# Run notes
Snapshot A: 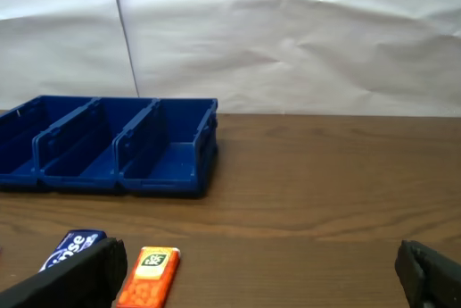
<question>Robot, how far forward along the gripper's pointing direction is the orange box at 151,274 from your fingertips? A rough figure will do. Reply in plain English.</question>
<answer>The fingertips would draw even with the orange box at 151,274 after a forward move of 105 mm.</answer>
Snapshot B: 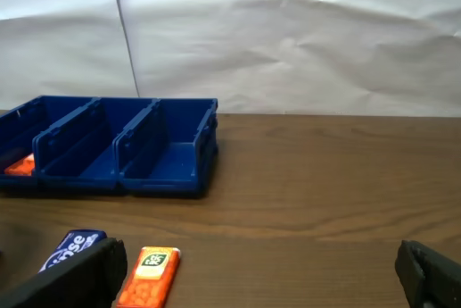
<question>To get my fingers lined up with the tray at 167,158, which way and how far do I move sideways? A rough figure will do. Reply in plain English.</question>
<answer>The off-center distance of the tray at 167,158 from the gripper centerline is 160 mm left.</answer>
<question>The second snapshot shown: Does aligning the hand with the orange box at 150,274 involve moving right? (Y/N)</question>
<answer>N</answer>
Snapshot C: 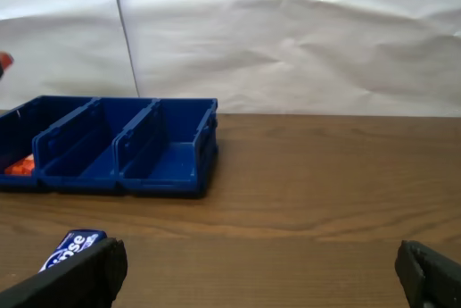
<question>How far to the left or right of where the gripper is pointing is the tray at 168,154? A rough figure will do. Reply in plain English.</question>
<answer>The lateral offset of the tray at 168,154 from the gripper fingertips is 162 mm left.</answer>
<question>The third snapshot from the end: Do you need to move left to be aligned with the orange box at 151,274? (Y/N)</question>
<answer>Y</answer>
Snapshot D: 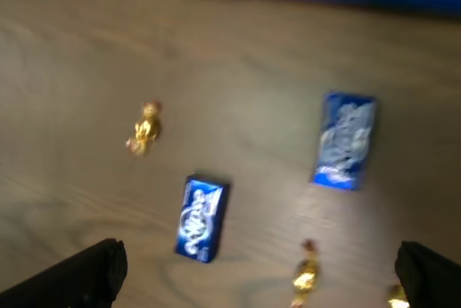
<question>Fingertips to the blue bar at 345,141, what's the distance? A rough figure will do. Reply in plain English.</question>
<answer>Straight-line range from the fingertips to the blue bar at 345,141: 151 mm.</answer>
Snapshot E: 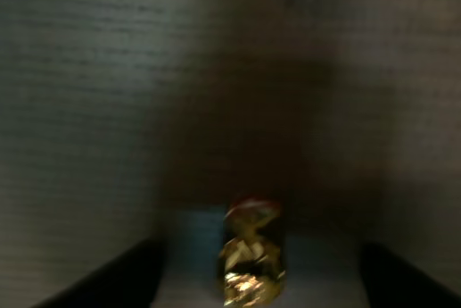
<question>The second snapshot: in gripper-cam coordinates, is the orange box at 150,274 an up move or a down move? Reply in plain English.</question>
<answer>In the camera picture, the vertical way to aim at the orange box at 150,274 is down.</answer>
